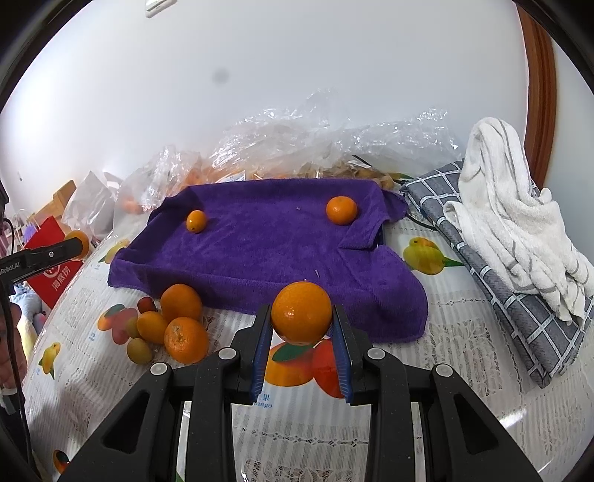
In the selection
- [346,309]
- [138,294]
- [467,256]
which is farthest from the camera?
[138,294]

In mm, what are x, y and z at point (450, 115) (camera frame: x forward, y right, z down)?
(312, 287, -263)

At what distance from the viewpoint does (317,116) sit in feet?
1.060

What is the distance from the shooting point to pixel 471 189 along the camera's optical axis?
0.244 metres

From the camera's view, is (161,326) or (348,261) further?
(348,261)

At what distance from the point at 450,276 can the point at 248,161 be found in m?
0.353

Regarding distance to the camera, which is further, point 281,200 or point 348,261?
point 281,200

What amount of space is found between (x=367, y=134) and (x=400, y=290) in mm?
230

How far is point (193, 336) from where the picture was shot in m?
0.161

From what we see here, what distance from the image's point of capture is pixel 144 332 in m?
0.173

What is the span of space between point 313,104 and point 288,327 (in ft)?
1.118

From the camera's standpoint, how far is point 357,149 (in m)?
0.288

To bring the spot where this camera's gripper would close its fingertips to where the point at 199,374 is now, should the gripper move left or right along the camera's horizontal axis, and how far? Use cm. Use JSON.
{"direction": "left", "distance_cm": 3.5}

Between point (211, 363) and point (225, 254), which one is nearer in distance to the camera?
point (211, 363)

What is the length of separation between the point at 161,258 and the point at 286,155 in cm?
25.3

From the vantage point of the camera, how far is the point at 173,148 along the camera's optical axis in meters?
0.396

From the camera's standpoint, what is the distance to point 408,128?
252 millimetres

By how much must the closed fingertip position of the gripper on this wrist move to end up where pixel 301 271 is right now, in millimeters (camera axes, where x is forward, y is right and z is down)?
(107, -1, -17)

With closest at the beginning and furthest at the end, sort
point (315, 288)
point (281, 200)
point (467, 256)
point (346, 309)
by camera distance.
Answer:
point (315, 288), point (346, 309), point (467, 256), point (281, 200)

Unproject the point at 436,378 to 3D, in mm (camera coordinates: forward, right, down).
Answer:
(60, 47, 43)

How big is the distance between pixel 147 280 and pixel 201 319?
8.9 cm

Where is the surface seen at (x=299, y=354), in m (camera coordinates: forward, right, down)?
(0.172, -0.002, 0.082)

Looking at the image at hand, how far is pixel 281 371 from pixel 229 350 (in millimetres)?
103

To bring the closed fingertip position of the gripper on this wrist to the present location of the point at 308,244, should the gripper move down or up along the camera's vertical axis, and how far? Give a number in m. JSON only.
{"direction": "up", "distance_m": 0.046}

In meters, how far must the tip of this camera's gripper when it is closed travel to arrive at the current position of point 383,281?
0.075

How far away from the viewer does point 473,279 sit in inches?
7.77

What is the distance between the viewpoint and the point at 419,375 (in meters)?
0.067
